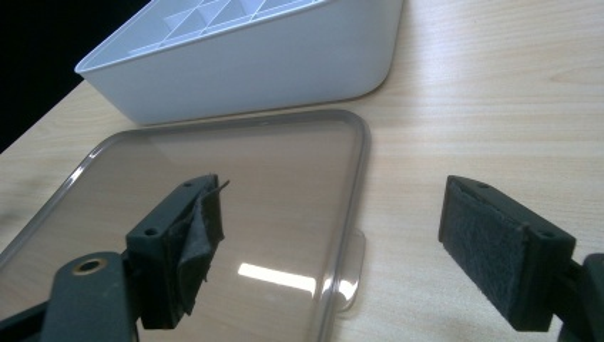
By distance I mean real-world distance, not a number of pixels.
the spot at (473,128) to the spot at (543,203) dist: 6.0 cm
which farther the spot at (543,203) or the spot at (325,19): the spot at (325,19)
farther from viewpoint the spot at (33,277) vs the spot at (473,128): the spot at (33,277)
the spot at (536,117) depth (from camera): 17.9 cm
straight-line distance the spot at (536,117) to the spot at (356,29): 12.0 cm
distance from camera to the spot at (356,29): 20.0 cm
